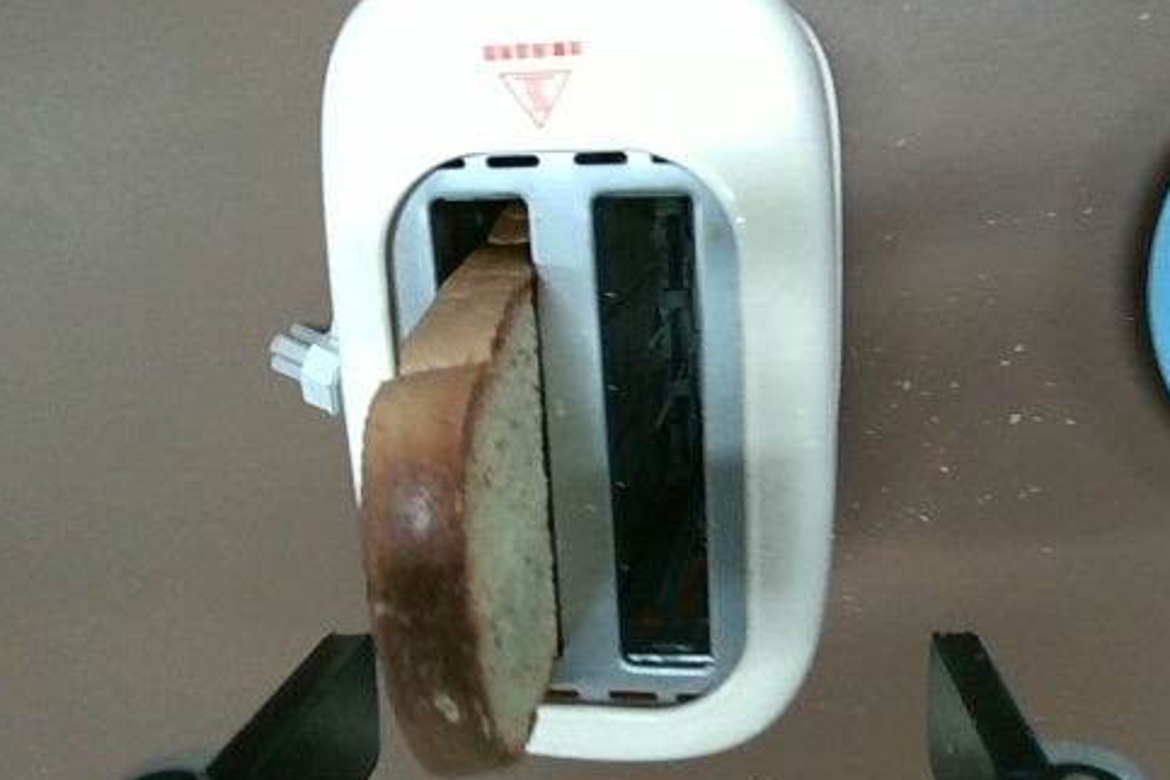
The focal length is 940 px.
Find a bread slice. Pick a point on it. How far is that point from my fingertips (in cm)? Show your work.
Where the fingertips would meet: pixel (657, 653), depth ≈ 16.4 cm
Bread slice: pixel (468, 534), depth ≈ 18.3 cm
Forward = object depth − fingertip depth = 18.3 − 16.4 = 1.9 cm
Right of the fingertips ≈ -3.8 cm
Down from the fingertips ≈ -1.6 cm
Total distance = √(forward² + right² + down²) = √(1.9² + (-3.8)² + (-1.6)²) = 4.5 cm
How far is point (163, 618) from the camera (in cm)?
45.7
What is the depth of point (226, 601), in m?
0.45
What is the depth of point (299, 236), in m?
0.41
